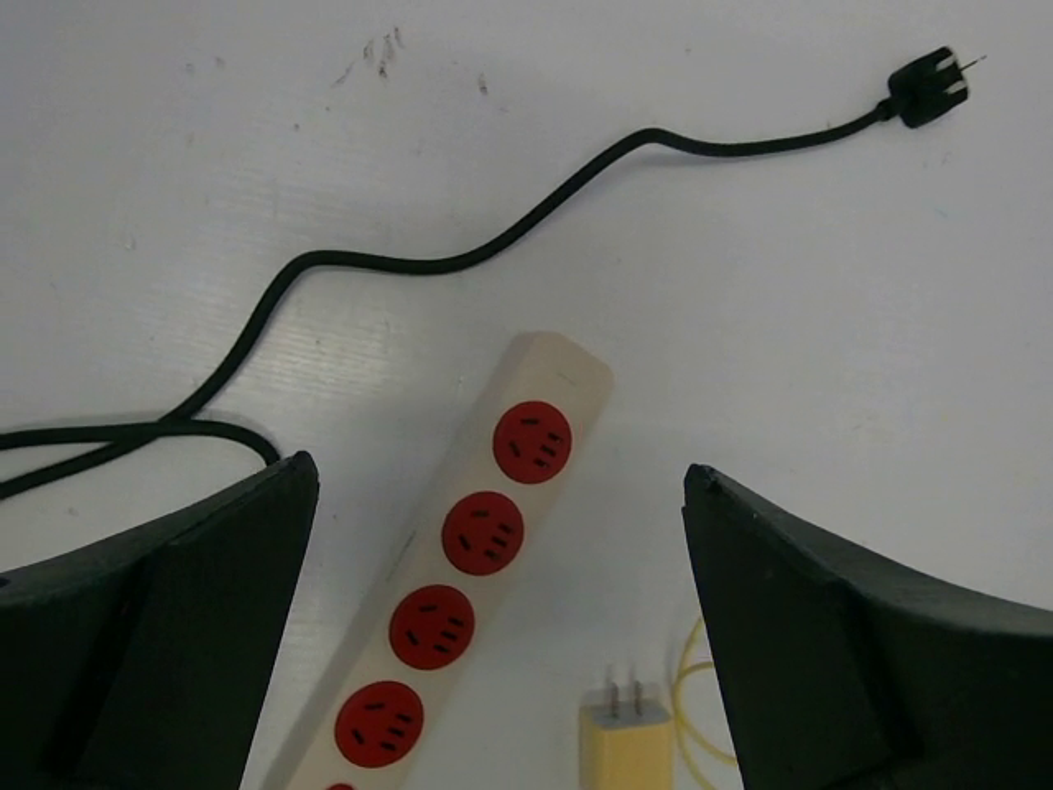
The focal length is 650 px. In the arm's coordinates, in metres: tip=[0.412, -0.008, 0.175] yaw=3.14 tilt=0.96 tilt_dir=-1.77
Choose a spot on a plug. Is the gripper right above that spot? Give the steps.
Plug: at (927, 89)
Where the gripper would land: (423, 454)
Offset right in the picture ≈ 0.272 m
Offset up in the picture ≈ 0.203 m
Picture right, in the arm's axes = (cos(yaw), sin(yaw)) = (cos(3.14), sin(3.14)) = (-1.000, 0.002)
Picture up, in the arm's axes = (-sin(yaw), cos(yaw)) = (-0.002, -1.000)
Move = offset right * picture right + offset up * picture up = 0.272 * (-1.000, 0.002) + 0.203 * (-0.002, -1.000) = (-0.272, -0.202) m
Target = tip + move = (0.412, -0.008) + (-0.272, -0.202) = (0.140, -0.210) m
Length of the move = sqrt((-0.272)^2 + (-0.202)^2) = 0.339 m
Lined up (within 0.02 m)? 0.339 >= 0.02, so no
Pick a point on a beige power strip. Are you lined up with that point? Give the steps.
Beige power strip: at (385, 687)
Where the gripper would land: (423, 454)
Offset right in the picture ≈ -0.018 m
Offset up in the picture ≈ -0.095 m
Picture right, in the arm's axes = (cos(yaw), sin(yaw)) = (cos(3.14), sin(3.14)) = (-1.000, 0.002)
Picture up, in the arm's axes = (-sin(yaw), cos(yaw)) = (-0.002, -1.000)
Move = offset right * picture right + offset up * picture up = -0.018 * (-1.000, 0.002) + (-0.095) * (-0.002, -1.000) = (0.018, 0.095) m
Target = tip + move = (0.412, -0.008) + (0.018, 0.095) = (0.430, 0.087) m
Length of the move = sqrt(0.018^2 + 0.095^2) = 0.097 m
Lined up (within 0.02 m)? 0.097 >= 0.02, so no
